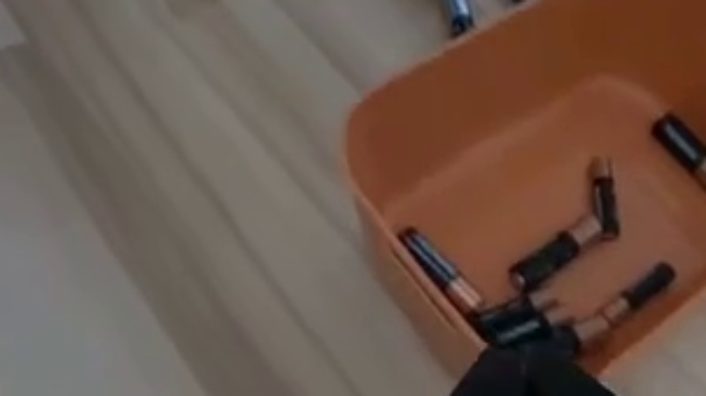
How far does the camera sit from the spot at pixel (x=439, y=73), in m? 0.319 m
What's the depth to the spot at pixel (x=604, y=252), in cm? 35.3 cm
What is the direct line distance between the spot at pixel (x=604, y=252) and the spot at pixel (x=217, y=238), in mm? 182 mm
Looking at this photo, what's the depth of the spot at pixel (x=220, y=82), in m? 0.399 m
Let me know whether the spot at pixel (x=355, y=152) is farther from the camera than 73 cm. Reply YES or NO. NO
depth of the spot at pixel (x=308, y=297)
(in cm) 34.2 cm
